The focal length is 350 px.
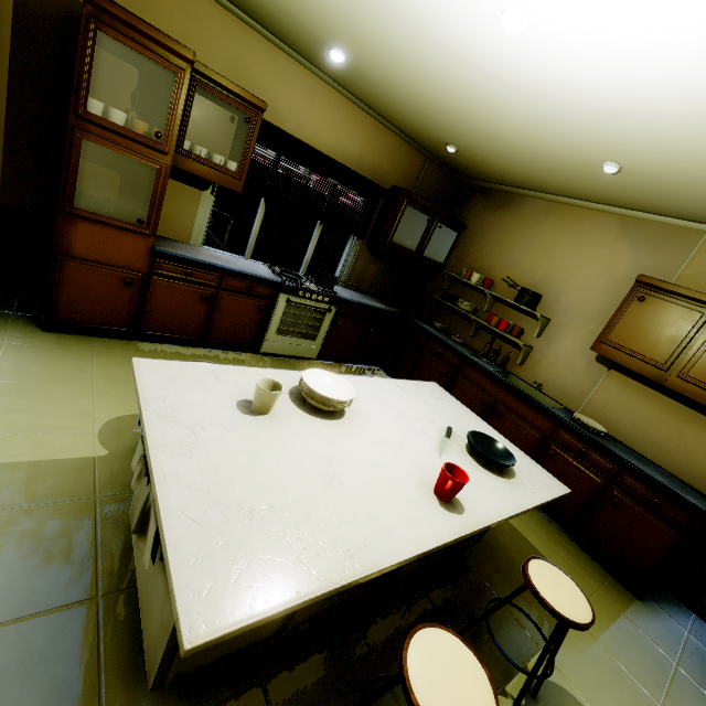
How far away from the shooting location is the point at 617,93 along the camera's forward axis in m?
1.91

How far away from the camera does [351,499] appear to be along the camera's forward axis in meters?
1.25

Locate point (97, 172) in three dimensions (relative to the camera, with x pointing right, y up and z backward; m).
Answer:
(-2.05, 1.44, -2.83)

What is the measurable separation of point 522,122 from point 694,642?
3994mm

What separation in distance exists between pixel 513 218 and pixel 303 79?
2.81 metres

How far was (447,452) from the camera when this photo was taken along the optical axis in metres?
1.85

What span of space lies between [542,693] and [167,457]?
7.00 ft

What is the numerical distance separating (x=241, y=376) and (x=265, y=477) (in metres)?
0.65

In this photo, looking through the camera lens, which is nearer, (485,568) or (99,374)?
(485,568)

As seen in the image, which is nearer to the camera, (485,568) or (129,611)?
(129,611)

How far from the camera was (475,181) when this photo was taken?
478 cm

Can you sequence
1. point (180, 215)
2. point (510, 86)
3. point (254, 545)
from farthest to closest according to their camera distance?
point (180, 215)
point (510, 86)
point (254, 545)

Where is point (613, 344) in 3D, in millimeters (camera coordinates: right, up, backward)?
(2315, 73, -3133)

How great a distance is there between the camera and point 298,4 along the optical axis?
8.01 ft

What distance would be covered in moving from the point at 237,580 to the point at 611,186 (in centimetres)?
397

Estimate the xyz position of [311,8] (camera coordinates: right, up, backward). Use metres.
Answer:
(-0.28, 2.35, -2.41)

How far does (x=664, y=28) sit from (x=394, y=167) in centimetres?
322

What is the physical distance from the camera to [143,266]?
288 centimetres

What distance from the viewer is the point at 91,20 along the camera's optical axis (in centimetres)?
209

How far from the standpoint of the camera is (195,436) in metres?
1.22

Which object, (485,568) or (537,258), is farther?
(537,258)

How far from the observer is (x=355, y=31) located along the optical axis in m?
2.45

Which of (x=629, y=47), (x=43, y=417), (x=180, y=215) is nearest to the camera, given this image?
(x=629, y=47)
